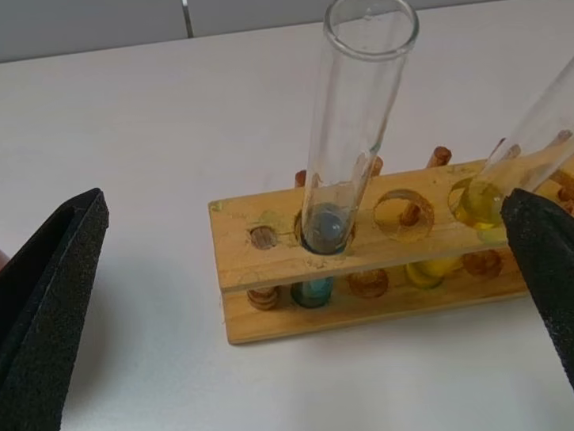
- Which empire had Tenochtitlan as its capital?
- The Aztec Empire
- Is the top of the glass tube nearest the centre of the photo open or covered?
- The top of the tube is open.
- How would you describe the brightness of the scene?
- The scene is adequately lit, so the main objects are clearly visible.
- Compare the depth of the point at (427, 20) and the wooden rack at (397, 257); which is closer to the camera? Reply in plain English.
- Out of the point at (427, 20) and the wooden rack at (397, 257), closest to the camera is the wooden rack at (397, 257).
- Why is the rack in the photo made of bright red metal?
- The rack is not red metal; it is made of light brown wood.
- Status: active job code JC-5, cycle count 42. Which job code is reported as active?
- The active job code is JC-5.
